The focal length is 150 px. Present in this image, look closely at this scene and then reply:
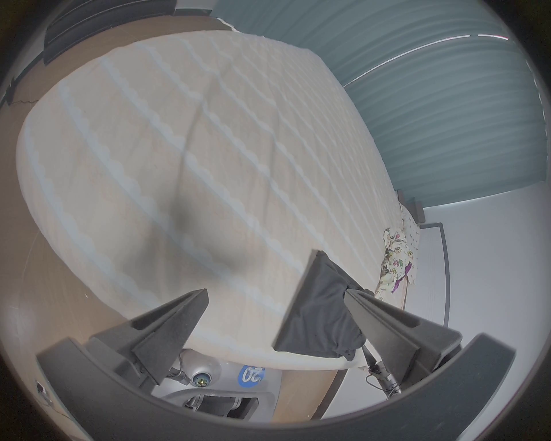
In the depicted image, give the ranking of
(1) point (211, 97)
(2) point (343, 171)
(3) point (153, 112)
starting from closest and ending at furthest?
(3) point (153, 112) < (1) point (211, 97) < (2) point (343, 171)

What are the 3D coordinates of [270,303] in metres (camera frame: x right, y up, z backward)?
(-0.006, -0.122, -0.201)

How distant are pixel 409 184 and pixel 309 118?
182.0cm

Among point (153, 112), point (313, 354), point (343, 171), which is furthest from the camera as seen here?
point (343, 171)

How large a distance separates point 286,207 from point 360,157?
1.840 feet

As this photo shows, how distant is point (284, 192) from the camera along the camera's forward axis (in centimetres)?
24.9

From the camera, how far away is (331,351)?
258 mm

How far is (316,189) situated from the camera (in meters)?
0.311

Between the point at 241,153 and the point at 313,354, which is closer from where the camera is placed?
the point at 241,153

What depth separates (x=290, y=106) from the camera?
1.012 feet

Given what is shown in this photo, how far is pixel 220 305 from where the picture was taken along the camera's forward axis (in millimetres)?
159

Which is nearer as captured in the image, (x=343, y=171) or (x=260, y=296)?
(x=260, y=296)

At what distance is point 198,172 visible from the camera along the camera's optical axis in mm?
164

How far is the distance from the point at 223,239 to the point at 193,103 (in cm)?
20.1

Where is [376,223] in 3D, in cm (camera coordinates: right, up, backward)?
(44.9, -1.3, -57.8)

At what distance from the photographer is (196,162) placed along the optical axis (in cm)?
16.4

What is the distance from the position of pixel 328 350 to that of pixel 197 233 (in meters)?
0.355

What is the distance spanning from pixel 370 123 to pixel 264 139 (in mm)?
1506

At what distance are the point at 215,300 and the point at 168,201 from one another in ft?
0.409

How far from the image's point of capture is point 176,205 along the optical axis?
0.474ft

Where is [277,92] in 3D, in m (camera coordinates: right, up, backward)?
(0.007, 0.308, -0.289)

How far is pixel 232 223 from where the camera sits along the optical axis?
185 mm

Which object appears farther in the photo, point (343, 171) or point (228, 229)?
point (343, 171)
